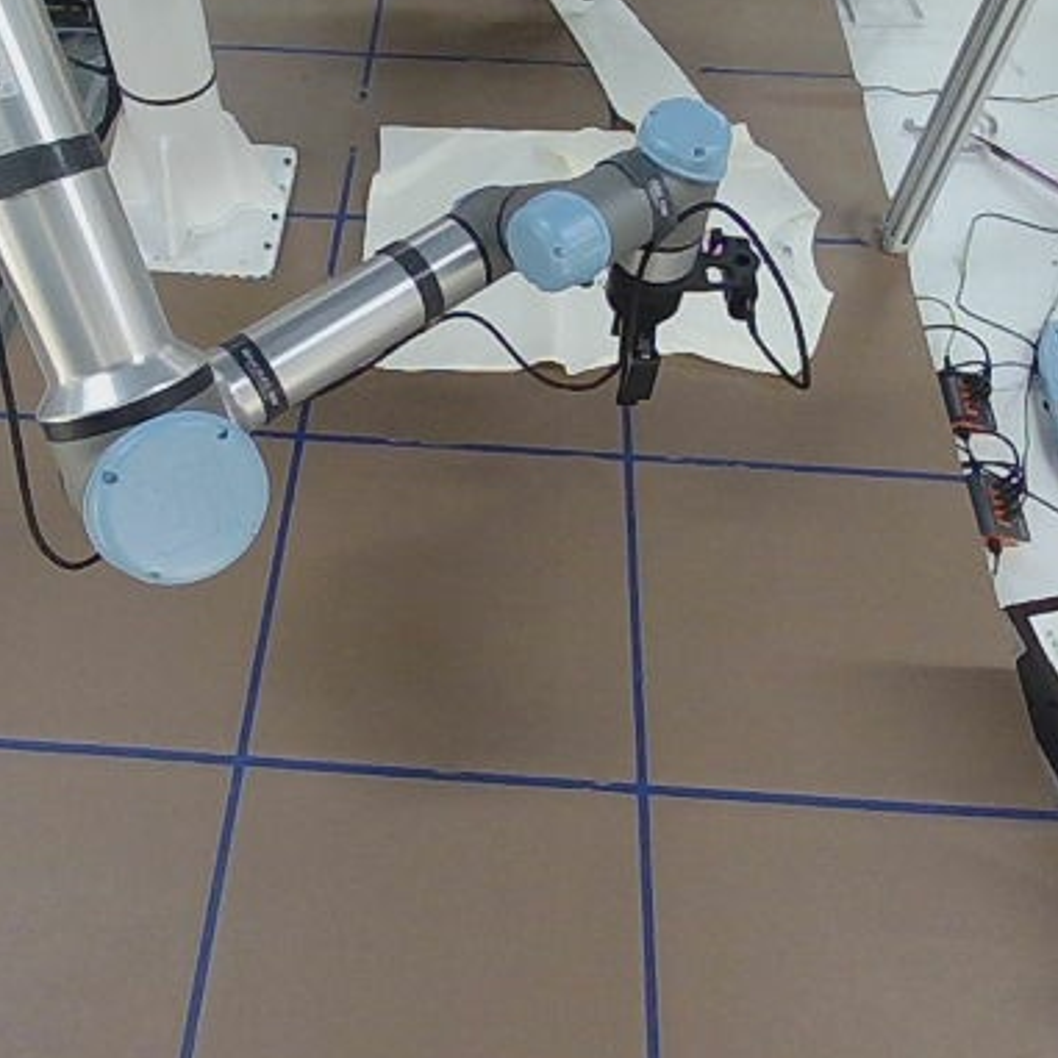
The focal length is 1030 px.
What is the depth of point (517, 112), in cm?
162.8
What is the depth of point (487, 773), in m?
1.01
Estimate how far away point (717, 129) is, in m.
0.81
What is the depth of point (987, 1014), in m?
0.89
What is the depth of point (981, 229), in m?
1.62
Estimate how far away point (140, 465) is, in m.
0.62
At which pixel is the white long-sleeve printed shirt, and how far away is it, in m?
(417, 181), 1.512 m
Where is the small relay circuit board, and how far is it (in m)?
(967, 395), 1.373 m
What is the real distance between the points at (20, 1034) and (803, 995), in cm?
68.1
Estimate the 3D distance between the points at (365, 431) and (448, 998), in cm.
63.1
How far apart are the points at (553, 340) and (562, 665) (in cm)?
44.2
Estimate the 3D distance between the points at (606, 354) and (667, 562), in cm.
30.9
